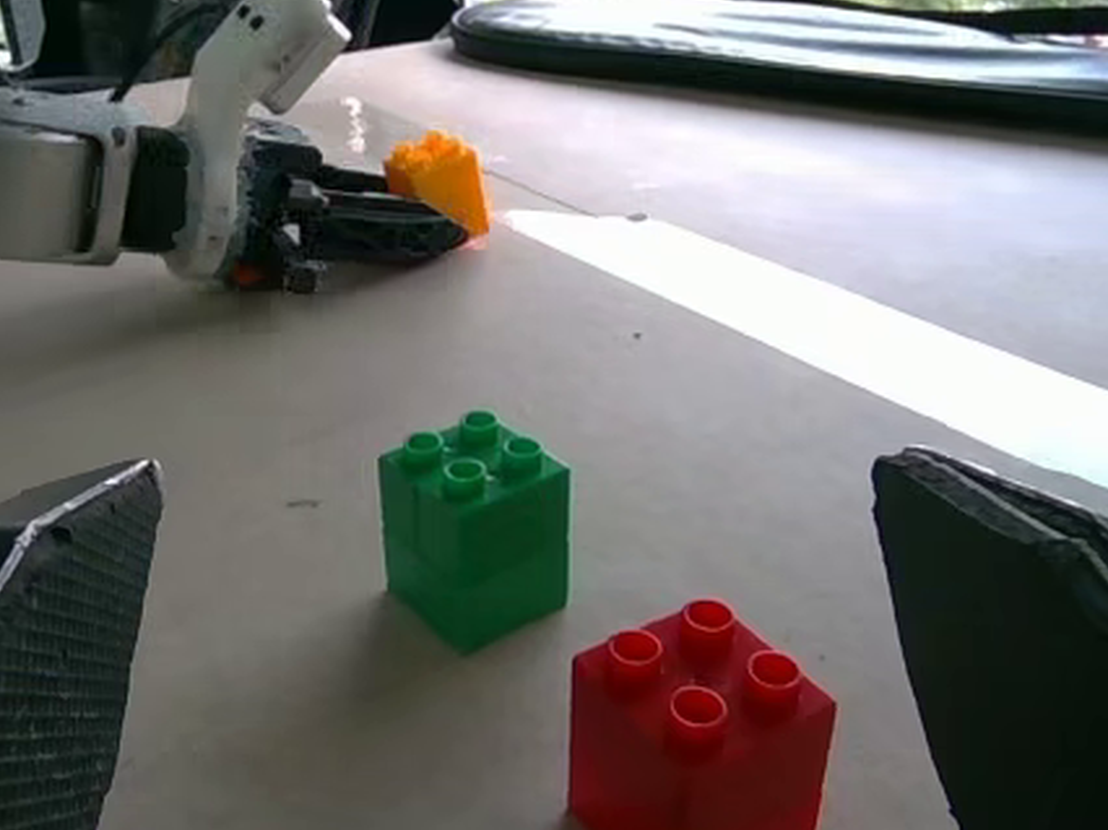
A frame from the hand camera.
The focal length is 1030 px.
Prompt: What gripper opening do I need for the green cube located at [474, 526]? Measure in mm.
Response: 43

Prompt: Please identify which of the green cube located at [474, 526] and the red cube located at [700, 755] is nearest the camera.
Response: red cube

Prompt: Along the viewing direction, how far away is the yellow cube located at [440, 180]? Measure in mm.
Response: 430

